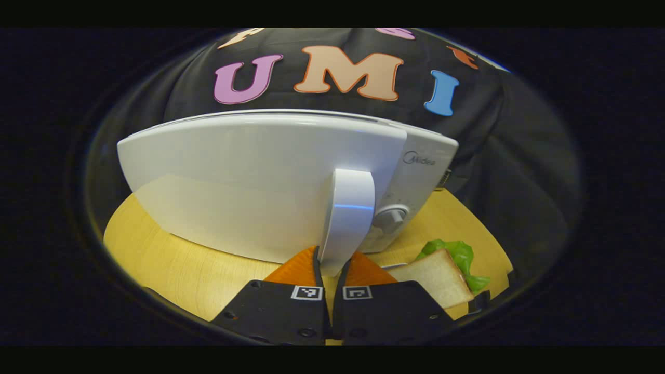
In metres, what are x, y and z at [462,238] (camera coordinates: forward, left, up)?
(0.278, -0.298, -0.128)

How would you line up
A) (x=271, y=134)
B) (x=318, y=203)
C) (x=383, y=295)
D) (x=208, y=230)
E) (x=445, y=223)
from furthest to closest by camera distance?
(x=445, y=223) > (x=208, y=230) > (x=318, y=203) > (x=271, y=134) > (x=383, y=295)

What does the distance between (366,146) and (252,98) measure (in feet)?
1.82

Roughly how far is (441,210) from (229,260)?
49.1 cm

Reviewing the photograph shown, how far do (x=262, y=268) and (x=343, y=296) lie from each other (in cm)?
17.7

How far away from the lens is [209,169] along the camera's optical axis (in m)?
0.10

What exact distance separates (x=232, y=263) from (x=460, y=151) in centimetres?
75.9

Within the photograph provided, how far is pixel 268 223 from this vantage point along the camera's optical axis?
5.29 inches

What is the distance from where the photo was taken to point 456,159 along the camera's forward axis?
50.8 cm

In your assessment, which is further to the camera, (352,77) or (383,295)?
(352,77)

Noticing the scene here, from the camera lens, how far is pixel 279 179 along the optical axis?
0.344ft

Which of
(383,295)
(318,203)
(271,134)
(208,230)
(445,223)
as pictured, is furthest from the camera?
(445,223)

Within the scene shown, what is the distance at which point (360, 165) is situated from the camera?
0.10 meters

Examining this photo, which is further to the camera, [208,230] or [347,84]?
[347,84]

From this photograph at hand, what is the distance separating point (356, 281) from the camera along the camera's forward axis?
8.4 centimetres

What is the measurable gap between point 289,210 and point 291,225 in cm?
2.0

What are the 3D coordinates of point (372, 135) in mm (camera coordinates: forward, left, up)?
(87, -22, 34)

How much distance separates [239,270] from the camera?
0.18 m

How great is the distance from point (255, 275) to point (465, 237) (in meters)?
0.43

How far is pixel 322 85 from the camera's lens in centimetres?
40.9

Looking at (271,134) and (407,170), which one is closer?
(271,134)

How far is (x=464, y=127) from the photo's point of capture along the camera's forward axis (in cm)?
42.5

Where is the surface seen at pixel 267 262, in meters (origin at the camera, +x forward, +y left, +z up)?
(0.203, 0.093, -0.117)
